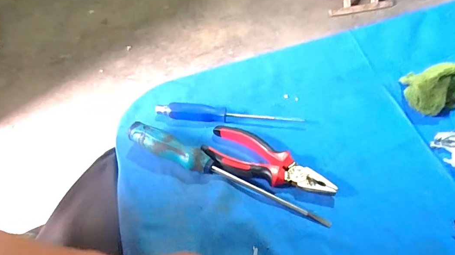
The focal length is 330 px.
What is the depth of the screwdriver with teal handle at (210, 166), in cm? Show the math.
Edge pixels: (128, 128), (329, 222)
Actual span across the view ≈ 25.2 cm
Apparent span = √((329 − 128)² + (222 − 128)²) = 222 px
Distance from the camera = focal length × actual span / apparent span = 330 × 25.2 / 222 = 37.5 cm
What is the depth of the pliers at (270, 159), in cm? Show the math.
Edge pixels: (213, 133), (335, 194)
Actual span across the view ≈ 16.1 cm
Apparent span = √((335 − 213)² + (194 − 133)²) = 136 px
Distance from the camera = focal length × actual span / apparent span = 330 × 16.1 / 136 = 39.1 cm
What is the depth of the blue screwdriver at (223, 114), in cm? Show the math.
Edge pixels: (154, 108), (304, 122)
Actual span across the view ≈ 19.7 cm
Apparent span = √((304 − 154)² + (122 − 108)²) = 151 px
Distance from the camera = focal length × actual span / apparent span = 330 × 19.7 / 151 = 43.1 cm
